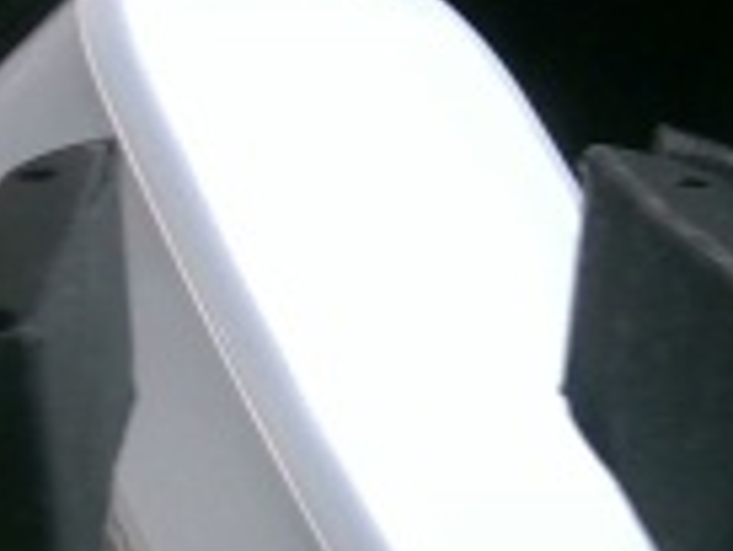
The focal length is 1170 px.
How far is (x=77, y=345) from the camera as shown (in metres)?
0.091

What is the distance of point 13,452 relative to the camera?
0.079m

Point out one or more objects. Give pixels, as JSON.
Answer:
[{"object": "container", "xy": [323, 328]}]

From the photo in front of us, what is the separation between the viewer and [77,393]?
0.089 m

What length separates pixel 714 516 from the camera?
3.41 inches

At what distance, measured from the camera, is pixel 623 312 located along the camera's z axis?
10.5 centimetres

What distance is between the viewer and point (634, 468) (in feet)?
0.336

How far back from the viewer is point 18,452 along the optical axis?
7.9cm
